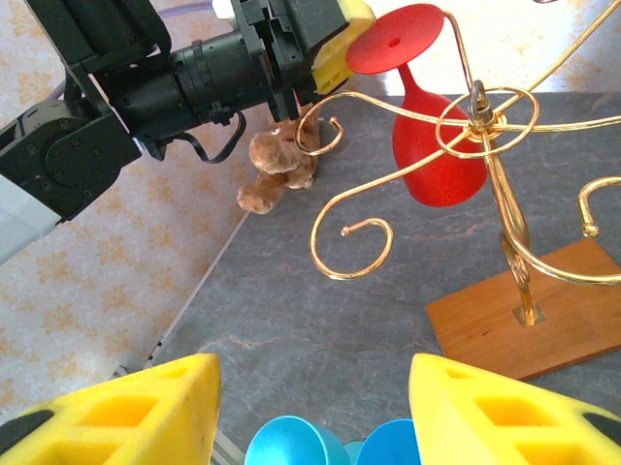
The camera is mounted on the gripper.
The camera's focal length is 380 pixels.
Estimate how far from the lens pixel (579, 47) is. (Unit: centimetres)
53.7 cm
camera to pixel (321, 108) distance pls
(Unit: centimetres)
90.2 cm
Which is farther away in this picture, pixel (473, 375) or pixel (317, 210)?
Pixel (317, 210)
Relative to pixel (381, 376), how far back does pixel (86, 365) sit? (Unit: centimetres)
20.9 cm
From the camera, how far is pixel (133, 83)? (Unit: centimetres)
26.3 cm
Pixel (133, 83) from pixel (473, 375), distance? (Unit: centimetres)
27.7 cm
